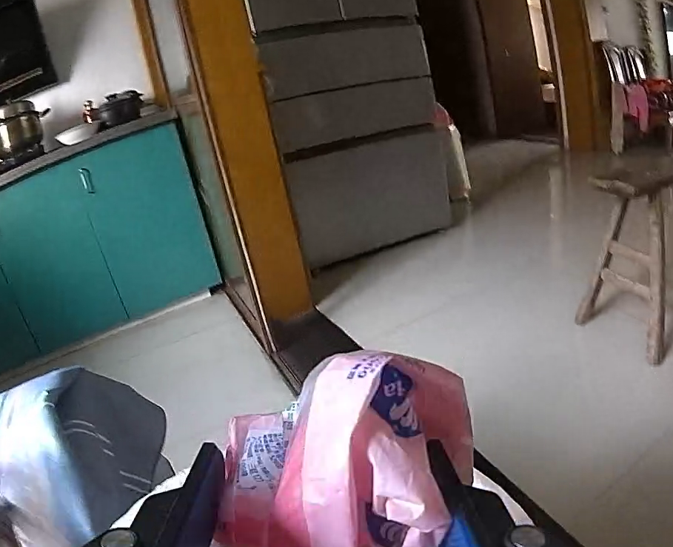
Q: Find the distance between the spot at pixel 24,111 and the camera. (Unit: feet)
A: 4.9
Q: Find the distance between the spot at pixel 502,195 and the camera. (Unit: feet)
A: 8.1
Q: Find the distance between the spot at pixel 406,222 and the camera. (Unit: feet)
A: 6.5
